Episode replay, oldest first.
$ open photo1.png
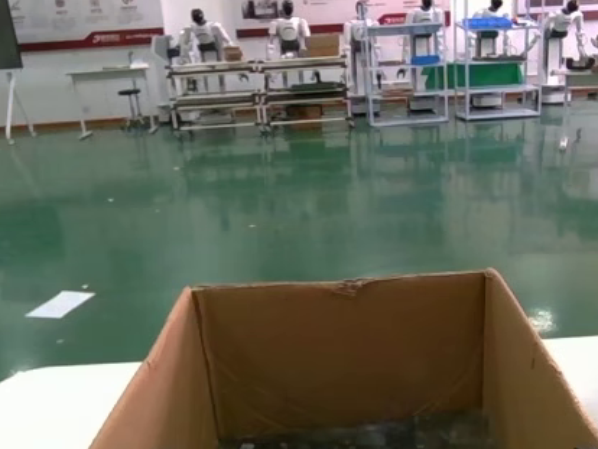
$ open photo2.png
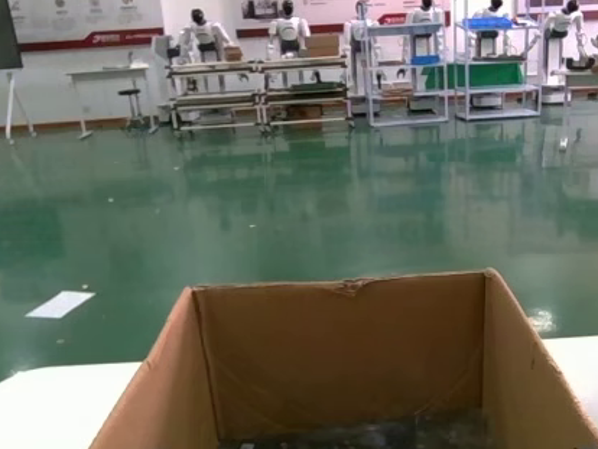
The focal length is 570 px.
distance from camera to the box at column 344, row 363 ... 1.5 feet
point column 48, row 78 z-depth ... 23.1 feet
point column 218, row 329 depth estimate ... 1.5 feet
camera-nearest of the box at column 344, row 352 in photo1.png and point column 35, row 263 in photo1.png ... the box at column 344, row 352 in photo1.png
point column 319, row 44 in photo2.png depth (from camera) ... 21.9 feet
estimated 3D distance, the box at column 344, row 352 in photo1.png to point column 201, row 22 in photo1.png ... 22.1 feet
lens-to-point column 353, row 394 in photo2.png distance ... 1.6 feet
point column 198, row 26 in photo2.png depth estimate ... 21.6 feet
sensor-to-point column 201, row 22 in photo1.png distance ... 21.8 feet
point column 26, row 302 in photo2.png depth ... 9.7 feet
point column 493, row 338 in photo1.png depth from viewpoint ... 1.4 feet
